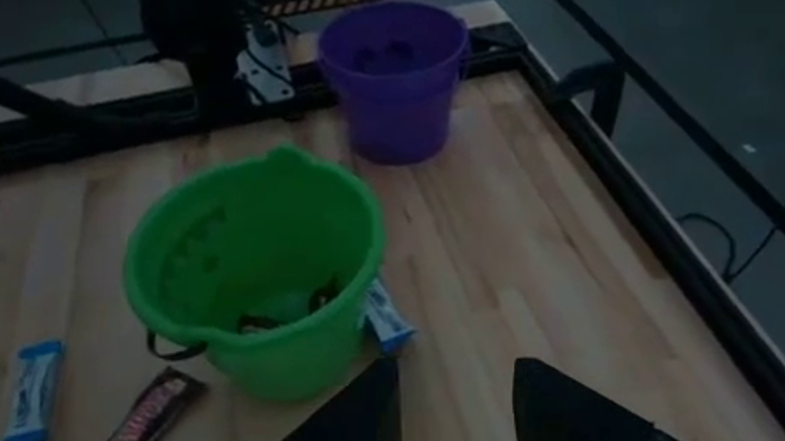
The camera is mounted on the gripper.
Left or right: which way must the jaws travel to line up with the green bucket at <263, 231>? Answer in a sentence.
From the hand's current position, the green bucket at <263, 231> is to the left.
Depth to the green bucket at <263, 231>, please. (in centimeters) Answer in a sentence.
The estimated depth of the green bucket at <263, 231> from the camera is 44.4 centimeters.
